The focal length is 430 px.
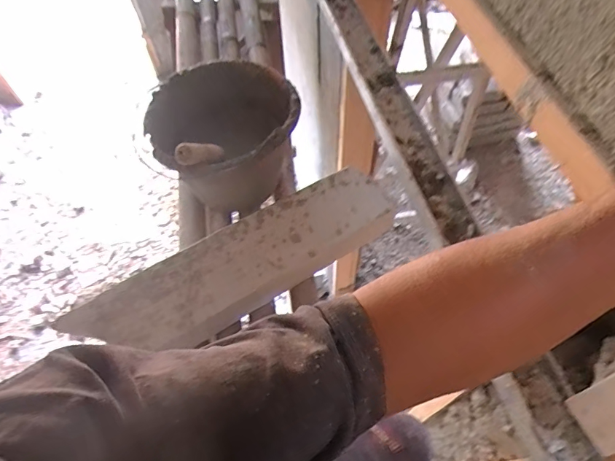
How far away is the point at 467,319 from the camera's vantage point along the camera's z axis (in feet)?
0.780

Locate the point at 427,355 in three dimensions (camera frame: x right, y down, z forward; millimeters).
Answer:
(71, 74, 250)

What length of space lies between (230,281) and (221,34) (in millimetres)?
856

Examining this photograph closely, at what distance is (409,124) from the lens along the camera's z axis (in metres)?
0.776

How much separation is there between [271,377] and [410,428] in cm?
47.0

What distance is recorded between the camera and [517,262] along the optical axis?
228mm

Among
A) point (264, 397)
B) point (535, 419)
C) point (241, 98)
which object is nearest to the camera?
point (264, 397)

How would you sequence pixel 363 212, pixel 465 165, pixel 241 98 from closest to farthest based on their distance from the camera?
1. pixel 363 212
2. pixel 241 98
3. pixel 465 165

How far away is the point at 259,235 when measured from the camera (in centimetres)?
76.3

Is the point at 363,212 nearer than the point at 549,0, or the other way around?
the point at 549,0

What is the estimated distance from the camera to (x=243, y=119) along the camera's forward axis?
950 millimetres

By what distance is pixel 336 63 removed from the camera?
1240mm

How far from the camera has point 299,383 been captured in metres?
0.222

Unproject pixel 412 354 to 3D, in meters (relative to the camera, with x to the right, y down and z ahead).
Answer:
(0.062, 0.074, 0.252)

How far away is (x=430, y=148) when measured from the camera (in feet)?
2.411

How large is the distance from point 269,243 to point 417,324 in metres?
0.529

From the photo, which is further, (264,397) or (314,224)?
(314,224)

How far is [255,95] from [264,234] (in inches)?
12.86

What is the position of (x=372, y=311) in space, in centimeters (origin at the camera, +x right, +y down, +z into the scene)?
(3.9, 4.9, 25.6)

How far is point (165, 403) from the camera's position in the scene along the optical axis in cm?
20.0

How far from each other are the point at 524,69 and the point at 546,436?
40.5 centimetres

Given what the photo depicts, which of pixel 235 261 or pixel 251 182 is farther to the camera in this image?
pixel 251 182

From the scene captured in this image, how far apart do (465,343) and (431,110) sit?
2.738m
